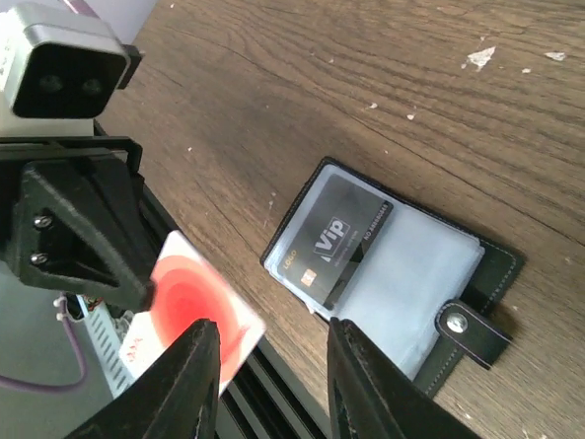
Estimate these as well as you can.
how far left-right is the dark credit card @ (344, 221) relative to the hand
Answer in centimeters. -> 5.1 cm right
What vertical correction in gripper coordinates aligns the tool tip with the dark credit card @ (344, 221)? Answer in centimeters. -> 5.7 cm down
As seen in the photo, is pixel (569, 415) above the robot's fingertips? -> no
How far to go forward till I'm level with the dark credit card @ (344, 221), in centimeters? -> roughly 17.1 cm
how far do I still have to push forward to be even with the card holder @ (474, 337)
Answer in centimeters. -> roughly 8.0 cm
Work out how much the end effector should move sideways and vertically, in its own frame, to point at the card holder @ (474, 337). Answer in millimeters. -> 105 mm right and 76 mm down
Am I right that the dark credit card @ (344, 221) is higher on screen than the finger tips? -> yes
